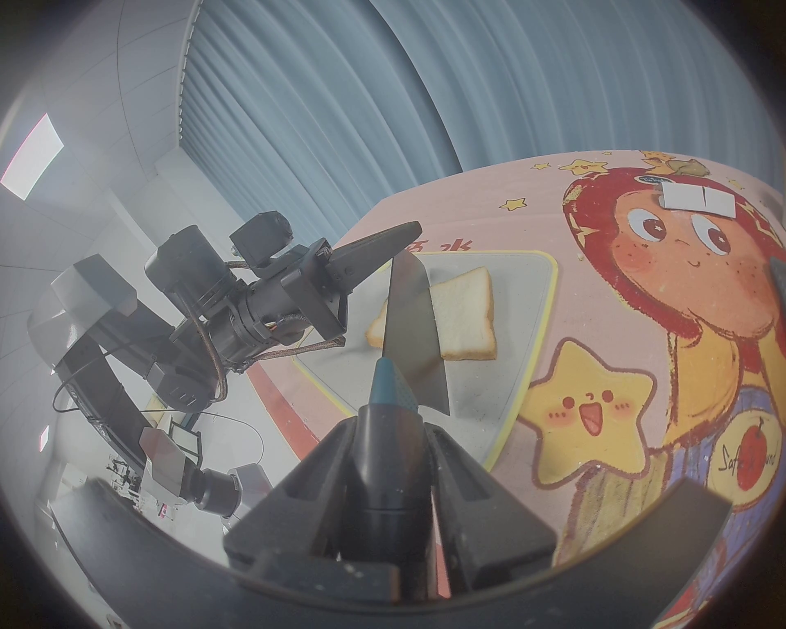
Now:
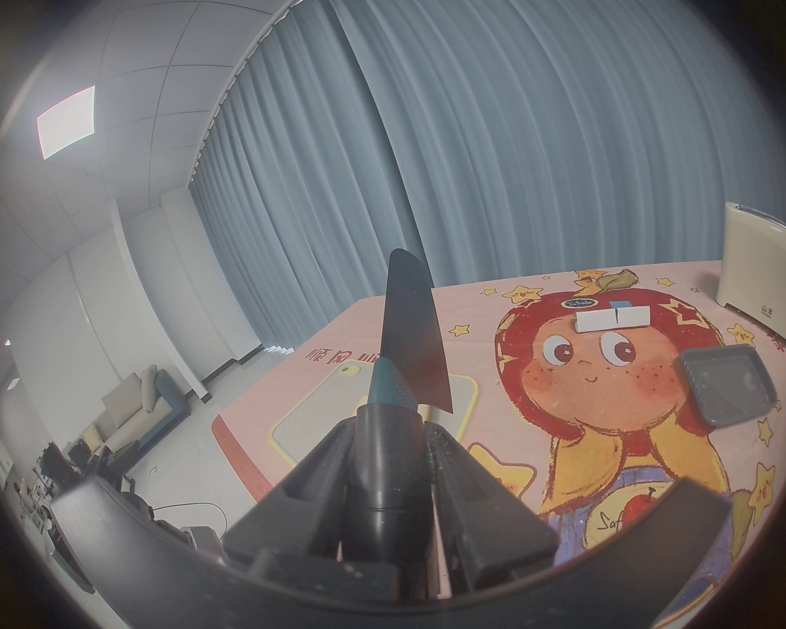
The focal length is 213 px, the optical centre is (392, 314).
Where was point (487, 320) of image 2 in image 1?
[547, 192]
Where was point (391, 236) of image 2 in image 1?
[411, 132]
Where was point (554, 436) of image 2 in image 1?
[670, 331]
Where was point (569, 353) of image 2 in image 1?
[661, 229]
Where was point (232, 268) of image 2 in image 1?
[247, 208]
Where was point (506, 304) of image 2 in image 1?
[566, 176]
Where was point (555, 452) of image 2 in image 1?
[674, 353]
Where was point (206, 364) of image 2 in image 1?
hidden
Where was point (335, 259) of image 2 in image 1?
[350, 169]
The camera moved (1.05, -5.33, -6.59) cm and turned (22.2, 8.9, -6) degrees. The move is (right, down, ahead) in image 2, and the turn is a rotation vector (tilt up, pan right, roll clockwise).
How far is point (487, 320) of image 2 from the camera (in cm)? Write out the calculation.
In image 1: (547, 192)
Lens distortion: too large to triangulate
Depth ≈ 35.9 cm
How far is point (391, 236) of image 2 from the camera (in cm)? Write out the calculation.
In image 1: (411, 132)
Lens distortion: too large to triangulate
Depth ≈ 111.5 cm
